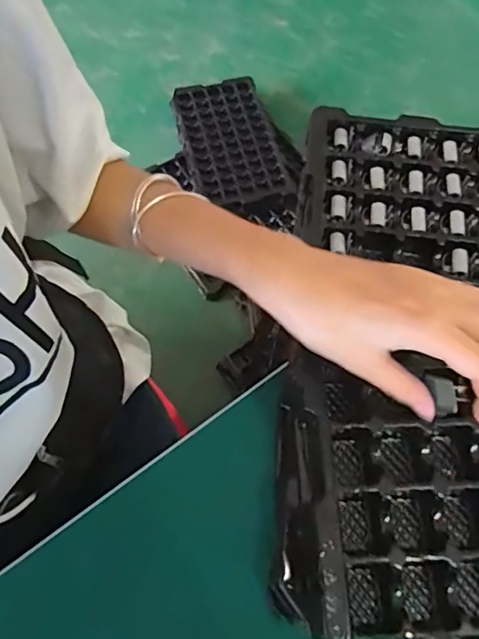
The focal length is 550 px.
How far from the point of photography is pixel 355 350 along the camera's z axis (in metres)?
0.307

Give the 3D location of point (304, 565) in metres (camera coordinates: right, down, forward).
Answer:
(0.039, 0.147, 0.346)

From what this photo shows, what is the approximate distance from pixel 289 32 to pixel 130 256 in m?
0.920

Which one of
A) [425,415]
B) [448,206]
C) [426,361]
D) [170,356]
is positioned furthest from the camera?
[170,356]

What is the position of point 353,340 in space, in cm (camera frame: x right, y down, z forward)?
(6.2, 1.0, 30.3)

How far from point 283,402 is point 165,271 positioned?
88.6cm

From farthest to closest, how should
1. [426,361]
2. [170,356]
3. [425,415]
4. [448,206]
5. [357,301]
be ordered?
[170,356]
[448,206]
[426,361]
[425,415]
[357,301]

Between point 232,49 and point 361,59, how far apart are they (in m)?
0.373

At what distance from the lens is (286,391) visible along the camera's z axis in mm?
403

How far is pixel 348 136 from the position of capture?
478 mm

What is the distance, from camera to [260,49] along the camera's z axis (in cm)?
157.4

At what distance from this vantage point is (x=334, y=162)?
467 mm

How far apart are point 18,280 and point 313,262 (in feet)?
0.525

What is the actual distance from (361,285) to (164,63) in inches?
56.00

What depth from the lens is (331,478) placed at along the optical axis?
1.094 feet

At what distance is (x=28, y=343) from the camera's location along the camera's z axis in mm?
314

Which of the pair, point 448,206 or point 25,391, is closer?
point 25,391

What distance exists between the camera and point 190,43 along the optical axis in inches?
61.54

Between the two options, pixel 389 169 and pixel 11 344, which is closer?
pixel 11 344

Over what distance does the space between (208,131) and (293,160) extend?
227 mm

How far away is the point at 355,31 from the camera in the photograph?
65.09 inches

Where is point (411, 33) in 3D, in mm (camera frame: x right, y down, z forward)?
(507, -843, 1566)

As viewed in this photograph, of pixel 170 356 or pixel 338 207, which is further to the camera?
pixel 170 356
